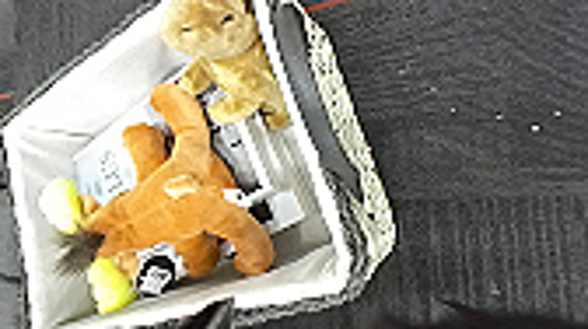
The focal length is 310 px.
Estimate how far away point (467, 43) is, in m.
0.32
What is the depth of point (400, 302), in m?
0.34
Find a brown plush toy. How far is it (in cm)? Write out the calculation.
Location: (173, 211)
Endpoints: (99, 237), (226, 170)
Span in the image = √((226 - 99)² + (237 - 170)²) = 144 px
True span ≈ 13.1 cm
Distance from the camera = focal length × true span / span in the image = 310 × 13.1 / 144 = 28.2 cm
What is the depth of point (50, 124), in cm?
39.6
